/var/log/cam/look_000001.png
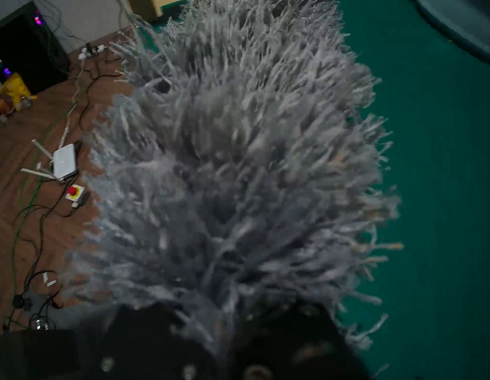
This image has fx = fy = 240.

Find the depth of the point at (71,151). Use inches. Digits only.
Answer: 42.9
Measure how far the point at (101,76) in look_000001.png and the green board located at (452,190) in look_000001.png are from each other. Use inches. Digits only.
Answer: 72.7
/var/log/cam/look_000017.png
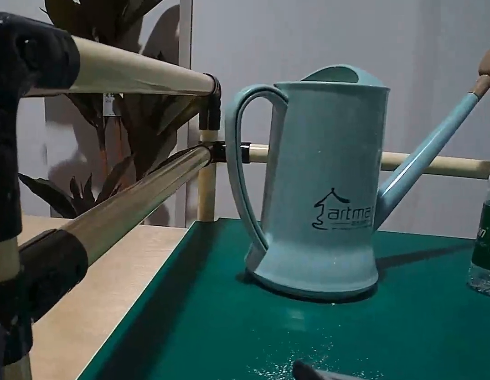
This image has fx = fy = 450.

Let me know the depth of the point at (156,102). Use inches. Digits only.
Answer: 57.5
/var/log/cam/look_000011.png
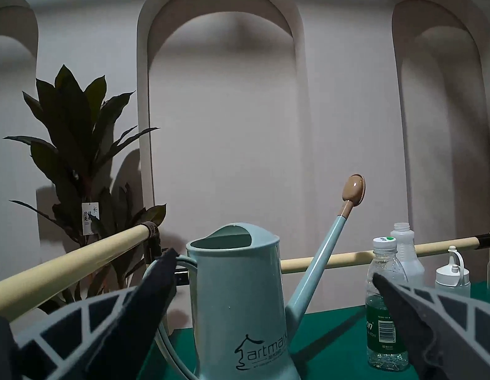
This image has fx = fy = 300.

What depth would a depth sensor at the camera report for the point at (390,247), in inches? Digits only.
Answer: 14.9
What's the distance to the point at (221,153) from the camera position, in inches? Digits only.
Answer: 63.4
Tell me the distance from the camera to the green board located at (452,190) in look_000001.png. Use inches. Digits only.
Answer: 5.3
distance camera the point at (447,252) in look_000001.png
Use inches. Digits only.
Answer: 4.7
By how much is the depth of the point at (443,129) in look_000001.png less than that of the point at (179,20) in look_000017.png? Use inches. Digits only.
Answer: 52.6
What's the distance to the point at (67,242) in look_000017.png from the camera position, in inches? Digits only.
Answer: 8.0
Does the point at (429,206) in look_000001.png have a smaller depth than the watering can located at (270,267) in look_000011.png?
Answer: yes
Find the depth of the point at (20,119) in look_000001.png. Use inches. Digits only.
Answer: 50.0
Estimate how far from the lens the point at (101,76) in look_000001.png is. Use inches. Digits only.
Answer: 55.8
